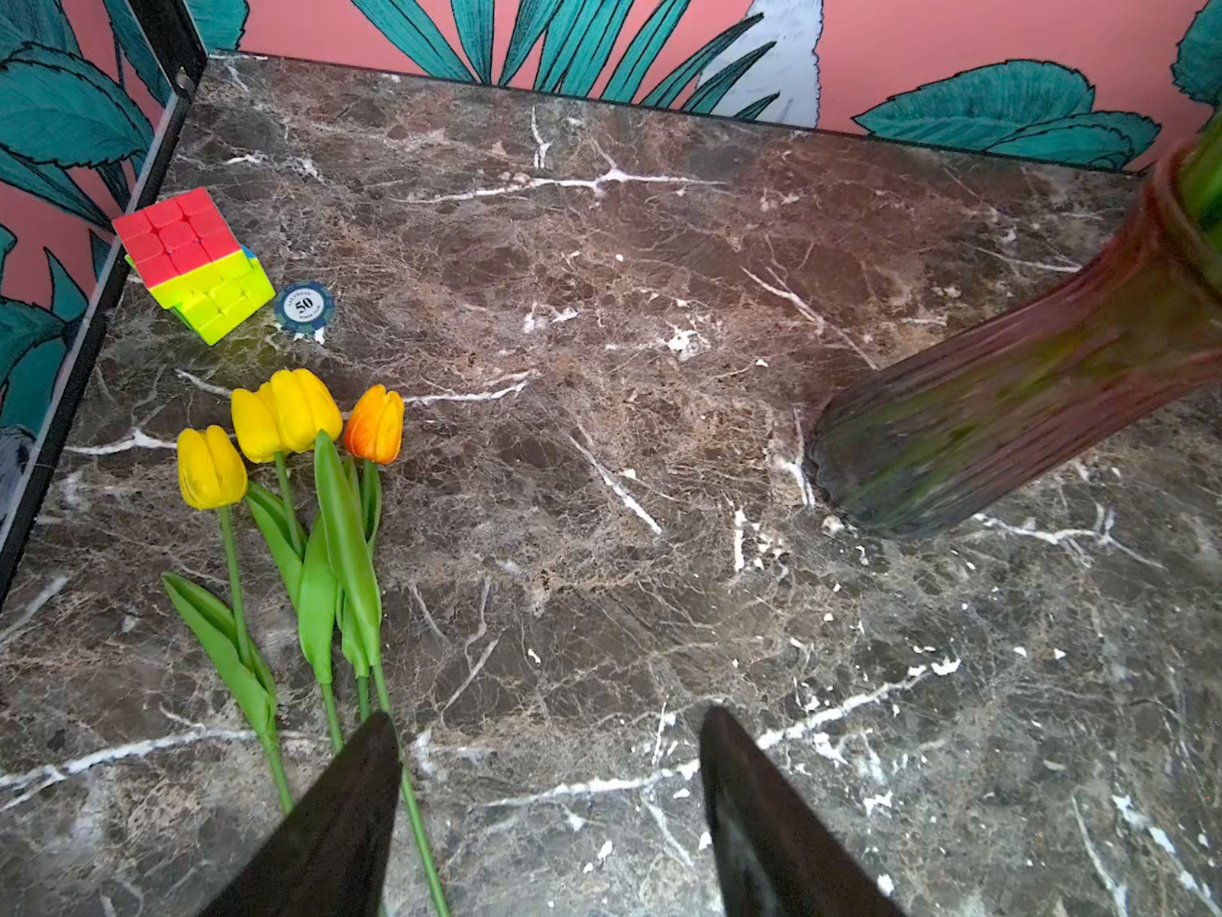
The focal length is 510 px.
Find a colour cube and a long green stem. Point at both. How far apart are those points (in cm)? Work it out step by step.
Colour cube: at (204, 275), depth ≈ 30.7 cm
Long green stem: at (224, 513), depth ≈ 29.9 cm
Difference in the image plane ≈ 13.3 cm
Depth difference = 30.7 - 29.9 = 0.8 cm
Distance = √(difference in the image plane² + depth difference²) = √(13.3² + 0.8²) = 13.3 cm
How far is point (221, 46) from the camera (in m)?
0.472
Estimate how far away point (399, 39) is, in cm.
46.7
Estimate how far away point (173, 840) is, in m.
0.247
